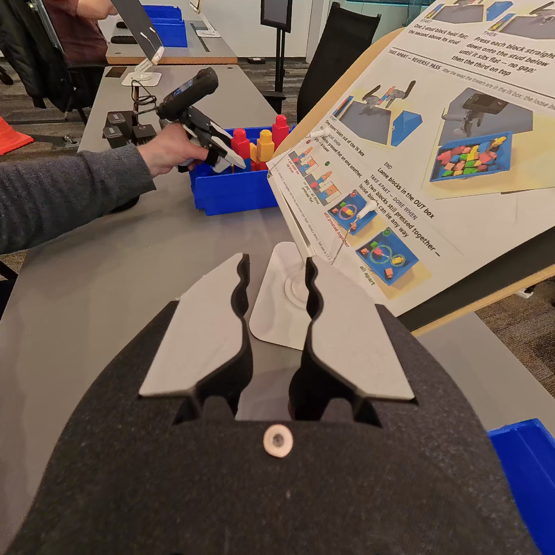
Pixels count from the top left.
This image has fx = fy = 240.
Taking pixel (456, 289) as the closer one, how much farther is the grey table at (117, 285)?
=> Something like 25 centimetres.
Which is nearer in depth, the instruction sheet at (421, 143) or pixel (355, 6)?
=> I'd say the instruction sheet at (421, 143).
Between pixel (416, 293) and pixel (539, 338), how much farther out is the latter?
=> It's 104 centimetres farther away.
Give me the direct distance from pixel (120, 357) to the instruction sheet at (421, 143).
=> ~28 centimetres
